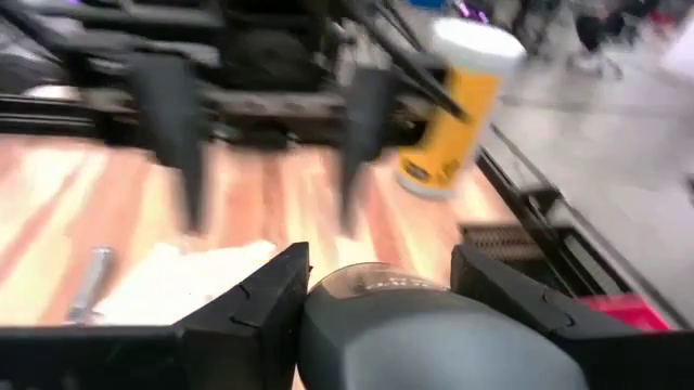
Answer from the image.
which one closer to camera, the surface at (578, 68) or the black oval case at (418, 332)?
The black oval case at (418, 332)
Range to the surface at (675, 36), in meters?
4.648 meters
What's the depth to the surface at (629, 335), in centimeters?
4.8 centimeters
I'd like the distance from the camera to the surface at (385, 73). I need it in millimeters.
164 millimeters
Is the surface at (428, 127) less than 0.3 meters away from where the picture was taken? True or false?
True
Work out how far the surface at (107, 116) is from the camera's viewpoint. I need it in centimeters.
17.4 centimeters
